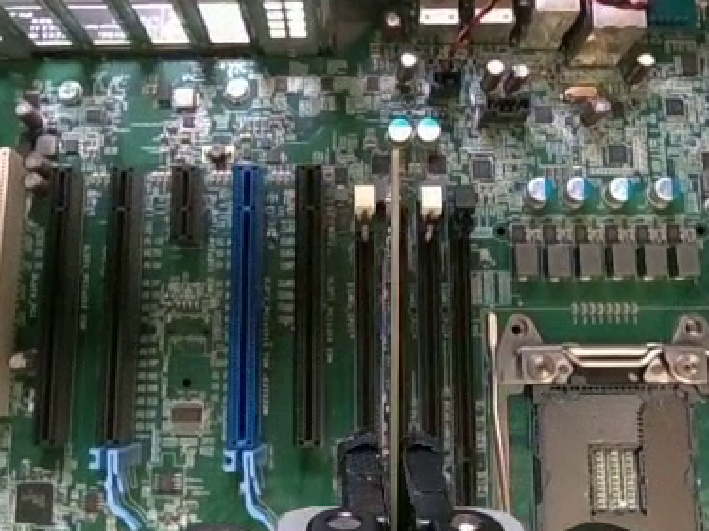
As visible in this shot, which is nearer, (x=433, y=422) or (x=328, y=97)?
(x=433, y=422)

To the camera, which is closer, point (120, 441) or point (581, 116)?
point (120, 441)

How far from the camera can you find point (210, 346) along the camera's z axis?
240mm

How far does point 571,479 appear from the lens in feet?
0.762

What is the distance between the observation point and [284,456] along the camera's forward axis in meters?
0.234

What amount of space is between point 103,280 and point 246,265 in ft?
0.163

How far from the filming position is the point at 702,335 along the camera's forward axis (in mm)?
241

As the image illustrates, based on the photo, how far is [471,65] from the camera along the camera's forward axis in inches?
10.12

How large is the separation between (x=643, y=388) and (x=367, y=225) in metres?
0.101

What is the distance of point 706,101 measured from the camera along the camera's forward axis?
0.256 metres

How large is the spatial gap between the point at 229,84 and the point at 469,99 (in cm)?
8.3

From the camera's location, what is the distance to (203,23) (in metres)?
0.238

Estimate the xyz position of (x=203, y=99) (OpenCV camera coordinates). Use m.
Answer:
(-0.052, -0.057, 0.255)

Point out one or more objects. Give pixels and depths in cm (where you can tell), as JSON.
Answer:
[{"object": "CPU socket", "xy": [613, 448], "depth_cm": 23.4}, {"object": "ram", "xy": [397, 307]}]

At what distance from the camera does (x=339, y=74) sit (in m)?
0.257

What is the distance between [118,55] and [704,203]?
0.675 feet

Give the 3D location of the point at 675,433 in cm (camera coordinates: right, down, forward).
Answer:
(10.0, 5.2, 23.5)
